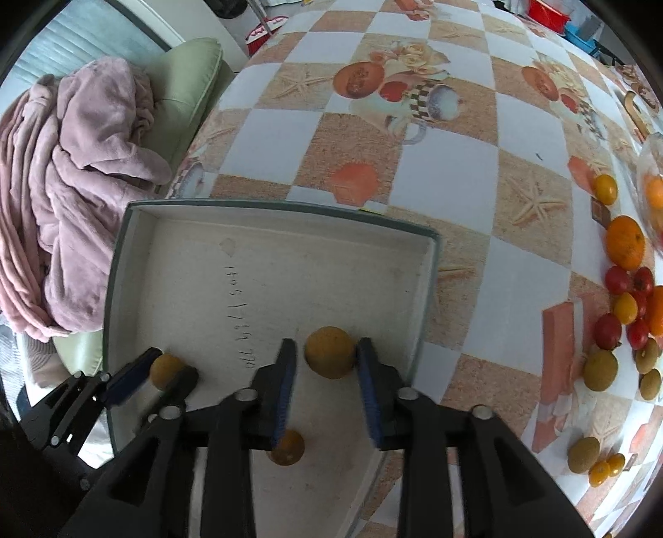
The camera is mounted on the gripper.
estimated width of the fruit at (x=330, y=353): 0.023 m
